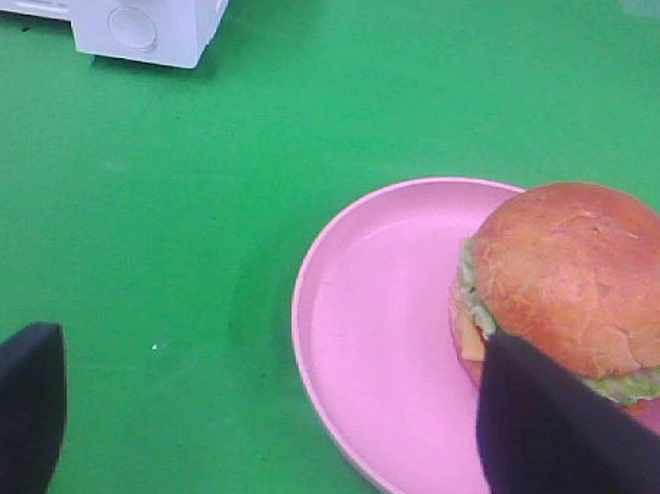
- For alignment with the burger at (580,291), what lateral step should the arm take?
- Right: 0.123 m
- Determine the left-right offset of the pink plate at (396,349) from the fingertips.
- Right: 0.066 m
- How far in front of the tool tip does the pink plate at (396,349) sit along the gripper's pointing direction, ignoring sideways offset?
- 0.225 m
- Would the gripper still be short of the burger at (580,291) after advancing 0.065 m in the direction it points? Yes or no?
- Yes
